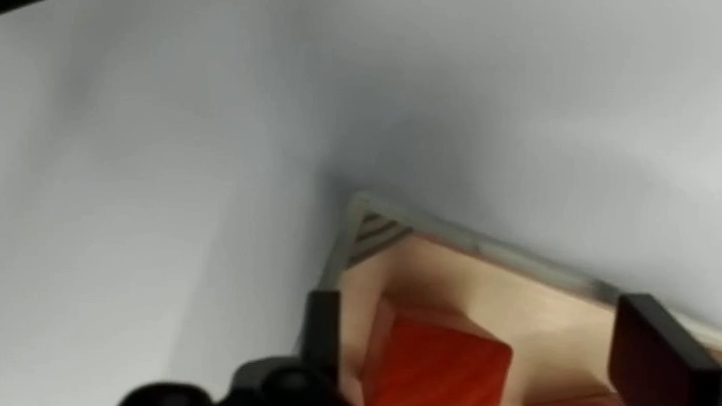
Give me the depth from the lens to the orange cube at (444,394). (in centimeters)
19.3 cm
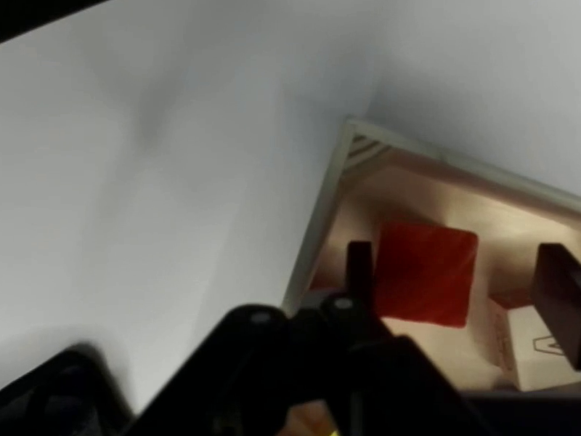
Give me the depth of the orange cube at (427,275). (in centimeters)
17.3 cm
